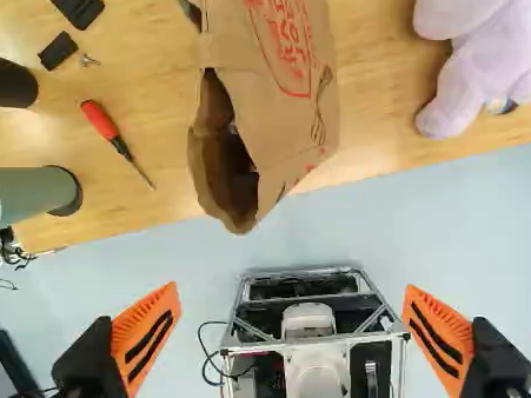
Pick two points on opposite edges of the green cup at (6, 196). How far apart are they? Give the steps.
Physical size ≈ 7.7 cm
Edges: (6, 169), (7, 226)
Size in pixels = √((7 - 6)² + (226 - 169)²) = 57 px
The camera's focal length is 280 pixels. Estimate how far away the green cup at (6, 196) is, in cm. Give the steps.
Depth = focal length · physical size / size in pixels = 280 · 7.7 / 57 = 37.8 cm
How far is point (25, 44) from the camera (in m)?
0.441
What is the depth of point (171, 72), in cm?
46.8
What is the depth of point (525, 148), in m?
1.229
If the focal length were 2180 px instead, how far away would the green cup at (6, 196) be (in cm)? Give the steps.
Depth = focal length · physical size / size in pixels = 2180 · 7.7 / 57 = 294.5 cm
